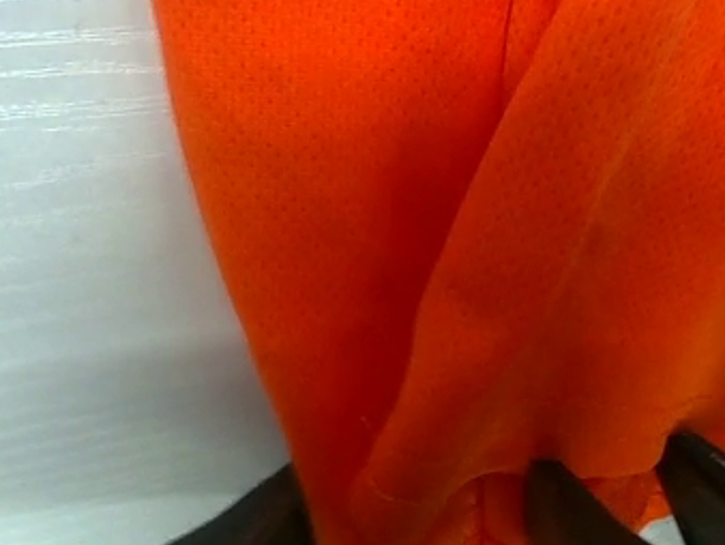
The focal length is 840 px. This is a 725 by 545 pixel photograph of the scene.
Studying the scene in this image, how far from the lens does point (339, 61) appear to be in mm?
116

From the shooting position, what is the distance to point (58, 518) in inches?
5.39

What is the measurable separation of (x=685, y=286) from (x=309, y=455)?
66mm

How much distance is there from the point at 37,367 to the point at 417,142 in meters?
0.07

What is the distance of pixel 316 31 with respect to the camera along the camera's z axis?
4.52 inches

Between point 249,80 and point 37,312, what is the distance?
46mm

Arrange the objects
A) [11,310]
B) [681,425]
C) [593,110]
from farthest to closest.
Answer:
[681,425] > [11,310] > [593,110]

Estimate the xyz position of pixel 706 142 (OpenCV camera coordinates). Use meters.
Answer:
(0.053, -0.020, 0.127)

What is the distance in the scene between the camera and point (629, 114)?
10.7 cm

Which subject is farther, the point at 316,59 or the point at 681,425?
the point at 681,425

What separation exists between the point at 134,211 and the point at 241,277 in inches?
0.69

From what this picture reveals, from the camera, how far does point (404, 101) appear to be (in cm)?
12.0

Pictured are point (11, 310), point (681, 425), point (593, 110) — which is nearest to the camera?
point (593, 110)

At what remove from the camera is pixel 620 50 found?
103 millimetres

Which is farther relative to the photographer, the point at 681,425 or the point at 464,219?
the point at 681,425

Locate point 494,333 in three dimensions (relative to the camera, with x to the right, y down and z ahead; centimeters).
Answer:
(1.8, 0.8, 11.4)

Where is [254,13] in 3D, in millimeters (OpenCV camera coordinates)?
(-13, -32, 113)

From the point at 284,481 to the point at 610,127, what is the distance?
70 millimetres

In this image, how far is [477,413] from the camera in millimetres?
120

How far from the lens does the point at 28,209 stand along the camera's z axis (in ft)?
0.40

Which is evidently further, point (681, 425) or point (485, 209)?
point (681, 425)

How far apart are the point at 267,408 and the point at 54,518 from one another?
38mm

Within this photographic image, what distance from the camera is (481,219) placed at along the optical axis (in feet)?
0.36
